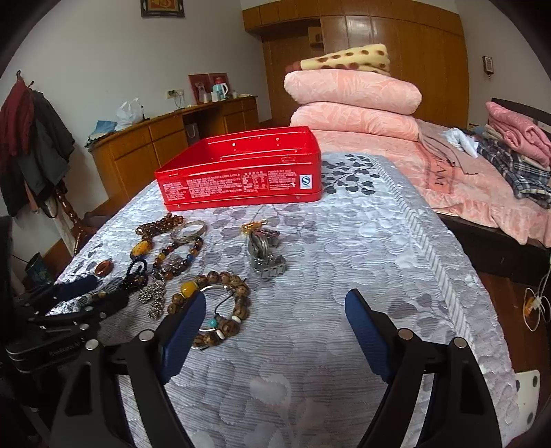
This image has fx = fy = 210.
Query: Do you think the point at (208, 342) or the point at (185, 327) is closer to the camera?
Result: The point at (185, 327)
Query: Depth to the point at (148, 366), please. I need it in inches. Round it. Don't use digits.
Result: Two inches
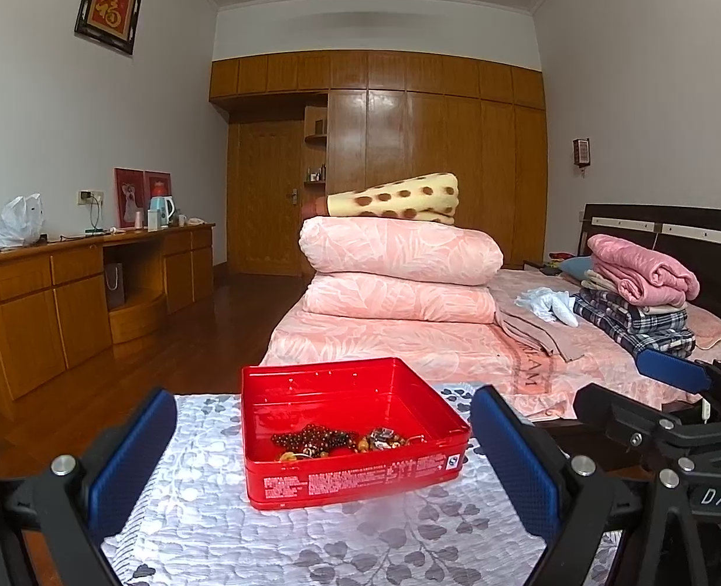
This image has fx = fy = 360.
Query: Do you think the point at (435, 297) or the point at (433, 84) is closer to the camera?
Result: The point at (435, 297)
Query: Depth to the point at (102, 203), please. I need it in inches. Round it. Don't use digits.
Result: Seventy-seven inches
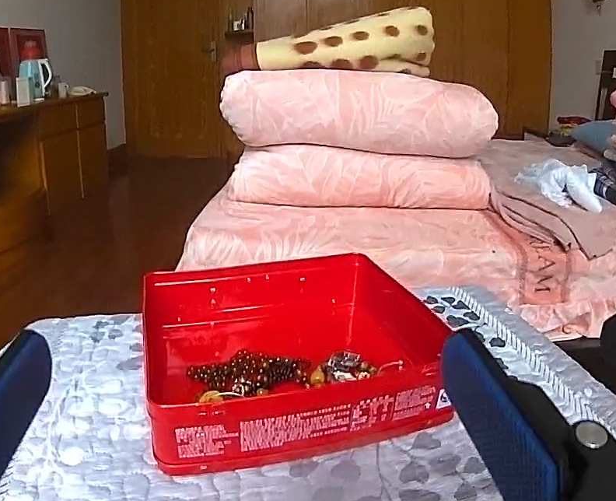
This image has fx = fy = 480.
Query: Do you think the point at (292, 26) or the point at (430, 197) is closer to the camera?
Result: The point at (430, 197)
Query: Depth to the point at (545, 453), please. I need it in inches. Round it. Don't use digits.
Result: Three inches
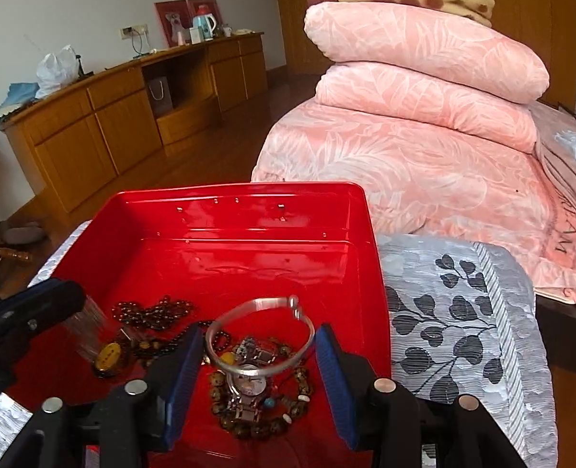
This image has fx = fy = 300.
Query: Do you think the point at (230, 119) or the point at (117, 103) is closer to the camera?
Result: The point at (117, 103)
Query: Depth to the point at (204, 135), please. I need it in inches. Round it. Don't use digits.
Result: Seventy-four inches
